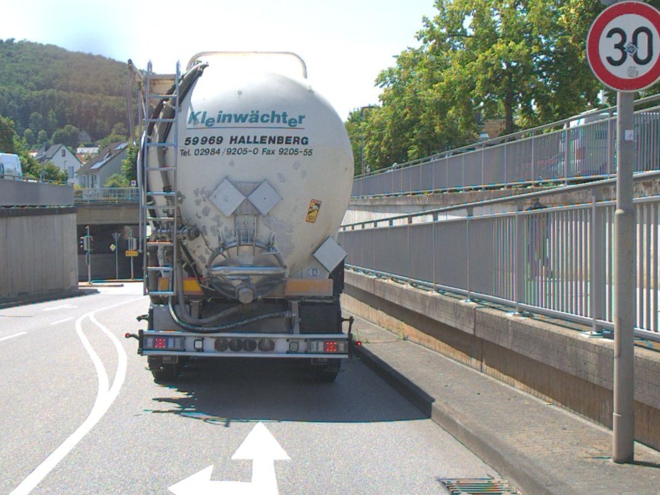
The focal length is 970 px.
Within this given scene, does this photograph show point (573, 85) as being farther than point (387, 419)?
Yes

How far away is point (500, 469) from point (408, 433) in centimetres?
170

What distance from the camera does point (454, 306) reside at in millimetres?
13894

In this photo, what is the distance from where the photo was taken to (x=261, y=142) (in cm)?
1048

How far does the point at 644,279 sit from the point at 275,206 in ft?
13.2

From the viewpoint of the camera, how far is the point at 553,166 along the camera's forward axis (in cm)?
2156

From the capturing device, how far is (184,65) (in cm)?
1081

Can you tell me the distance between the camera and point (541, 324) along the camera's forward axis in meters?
10.0

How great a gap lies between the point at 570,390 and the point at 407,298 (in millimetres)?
8486

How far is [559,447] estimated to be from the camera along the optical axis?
7.59 m

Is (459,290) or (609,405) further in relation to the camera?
(459,290)

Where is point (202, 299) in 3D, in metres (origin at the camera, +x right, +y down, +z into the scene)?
(-1.45, 0.57, 10.99)

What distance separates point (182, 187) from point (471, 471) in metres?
4.69

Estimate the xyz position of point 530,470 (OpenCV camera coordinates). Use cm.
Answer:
(140, 149, 688)

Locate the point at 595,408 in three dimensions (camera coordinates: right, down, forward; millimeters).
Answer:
(2346, 1359, 8753)

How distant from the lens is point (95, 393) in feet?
37.5

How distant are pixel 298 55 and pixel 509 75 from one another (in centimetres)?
2555

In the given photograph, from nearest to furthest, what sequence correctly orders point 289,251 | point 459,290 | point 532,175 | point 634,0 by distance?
point 634,0, point 289,251, point 459,290, point 532,175

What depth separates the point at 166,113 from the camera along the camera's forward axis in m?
10.6

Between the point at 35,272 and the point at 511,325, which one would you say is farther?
the point at 35,272

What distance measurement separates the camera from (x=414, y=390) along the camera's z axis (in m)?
11.4

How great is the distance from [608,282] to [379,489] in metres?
3.11

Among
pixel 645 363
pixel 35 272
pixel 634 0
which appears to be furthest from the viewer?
pixel 35 272
